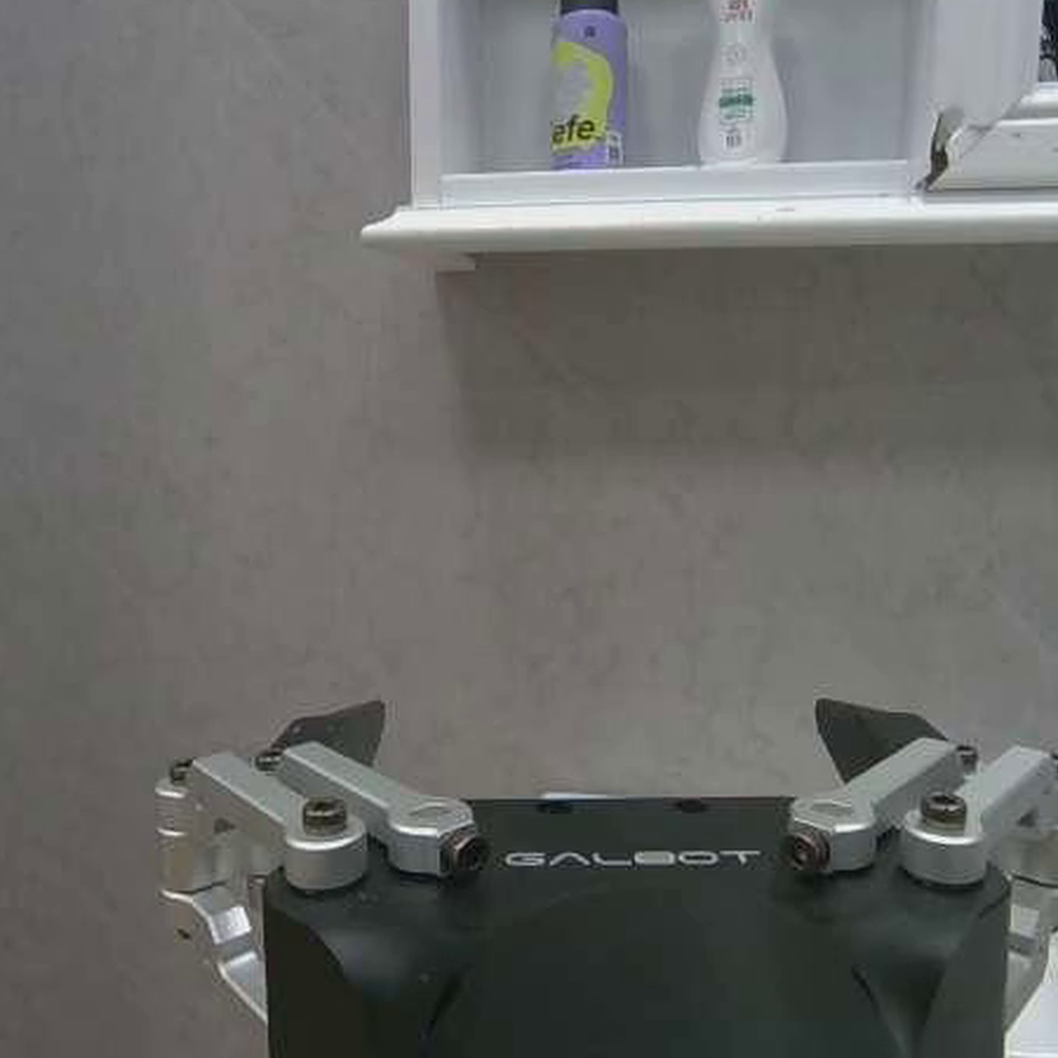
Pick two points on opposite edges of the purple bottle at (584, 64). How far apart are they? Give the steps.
Real size: about 4.1 cm
Edge pixels: (556, 64), (626, 64)
Size in the image = 626 - 556 = 70 px
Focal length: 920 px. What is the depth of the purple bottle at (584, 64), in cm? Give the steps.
Depth = focal length * real size / size in the image = 920 * 4.1 / 70 = 53.9 cm
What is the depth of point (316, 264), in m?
0.634
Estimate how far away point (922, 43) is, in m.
0.489
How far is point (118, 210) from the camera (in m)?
0.654
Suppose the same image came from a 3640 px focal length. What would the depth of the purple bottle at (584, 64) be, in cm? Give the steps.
Depth = focal length * real size / size in the image = 3640 * 4.1 / 70 = 213.2 cm
